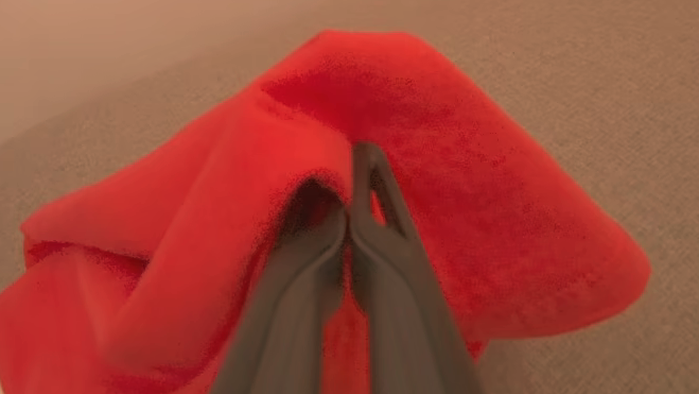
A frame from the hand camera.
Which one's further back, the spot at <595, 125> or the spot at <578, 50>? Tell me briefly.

The spot at <578, 50> is farther.

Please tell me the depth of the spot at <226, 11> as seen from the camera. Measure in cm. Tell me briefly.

Approximately 60.7 cm.

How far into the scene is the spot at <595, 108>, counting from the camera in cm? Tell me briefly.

Looks like 27.4 cm.

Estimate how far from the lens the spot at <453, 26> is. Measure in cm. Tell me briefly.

The spot at <453, 26> sits about 33.0 cm away.

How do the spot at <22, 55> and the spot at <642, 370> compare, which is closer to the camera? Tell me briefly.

Pretty sure it's the spot at <642, 370>.

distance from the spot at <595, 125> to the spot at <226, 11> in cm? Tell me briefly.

approx 47.5 cm

